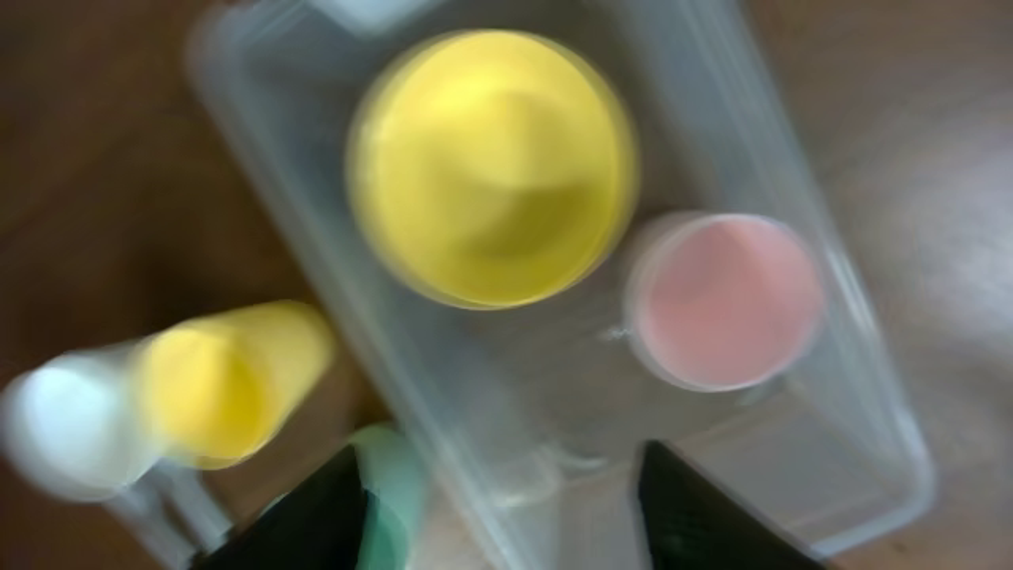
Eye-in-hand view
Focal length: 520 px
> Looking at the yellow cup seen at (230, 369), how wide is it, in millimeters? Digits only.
70
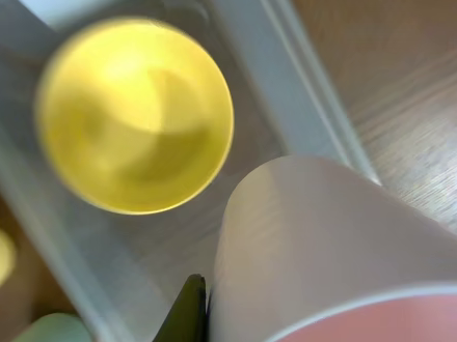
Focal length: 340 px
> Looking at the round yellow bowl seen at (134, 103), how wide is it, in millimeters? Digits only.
118
